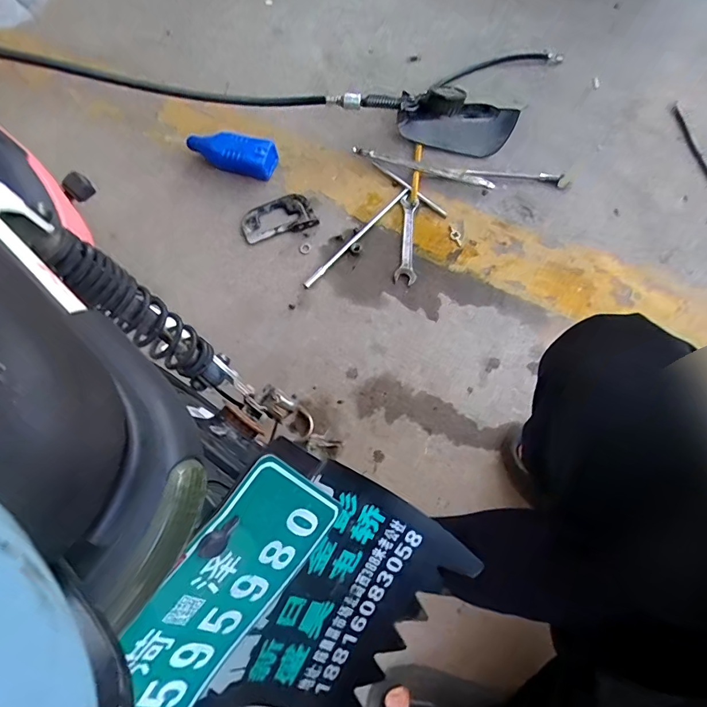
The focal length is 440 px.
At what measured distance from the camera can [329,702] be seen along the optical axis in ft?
1.410

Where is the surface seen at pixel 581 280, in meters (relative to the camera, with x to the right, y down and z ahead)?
(0.414, -0.133, 0.807)

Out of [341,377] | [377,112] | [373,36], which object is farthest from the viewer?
[373,36]

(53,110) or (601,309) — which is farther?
(53,110)

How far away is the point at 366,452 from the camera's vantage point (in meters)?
0.739

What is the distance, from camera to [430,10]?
0.936 m

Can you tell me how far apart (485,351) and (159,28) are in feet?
3.508

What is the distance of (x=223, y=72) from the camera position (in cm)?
102.4

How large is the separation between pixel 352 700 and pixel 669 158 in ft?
3.388

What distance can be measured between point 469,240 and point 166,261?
0.576m

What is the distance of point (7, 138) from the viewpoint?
568mm

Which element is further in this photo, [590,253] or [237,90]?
[237,90]

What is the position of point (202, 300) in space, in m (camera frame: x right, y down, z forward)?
(-0.283, -0.099, 0.831)

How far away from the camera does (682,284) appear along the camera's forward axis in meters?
0.792

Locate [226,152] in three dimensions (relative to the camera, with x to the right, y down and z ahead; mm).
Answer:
(-249, -396, 874)

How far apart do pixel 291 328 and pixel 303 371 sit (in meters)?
0.084

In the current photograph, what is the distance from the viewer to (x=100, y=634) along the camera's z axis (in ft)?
0.461

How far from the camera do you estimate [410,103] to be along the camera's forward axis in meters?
0.858

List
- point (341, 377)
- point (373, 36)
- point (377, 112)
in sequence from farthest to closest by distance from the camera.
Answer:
point (373, 36) > point (377, 112) > point (341, 377)

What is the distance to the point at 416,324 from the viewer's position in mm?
801

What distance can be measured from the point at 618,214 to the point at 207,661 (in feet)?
3.057

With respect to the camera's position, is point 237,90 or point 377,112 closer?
point 377,112

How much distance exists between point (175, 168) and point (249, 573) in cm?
85.9
